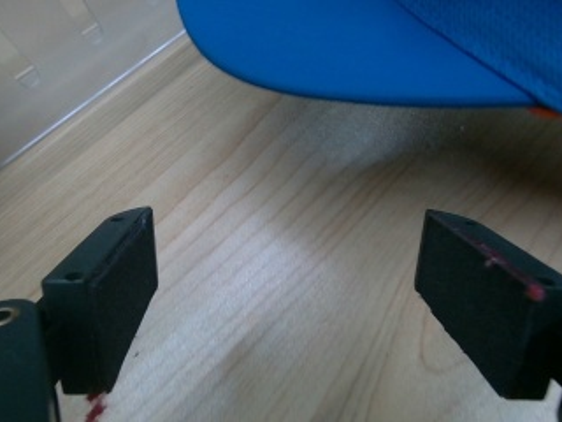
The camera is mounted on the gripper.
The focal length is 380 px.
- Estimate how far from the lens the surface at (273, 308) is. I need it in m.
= 0.183
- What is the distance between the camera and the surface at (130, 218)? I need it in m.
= 0.089
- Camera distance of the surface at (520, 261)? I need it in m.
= 0.080
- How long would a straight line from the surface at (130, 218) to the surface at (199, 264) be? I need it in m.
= 0.106
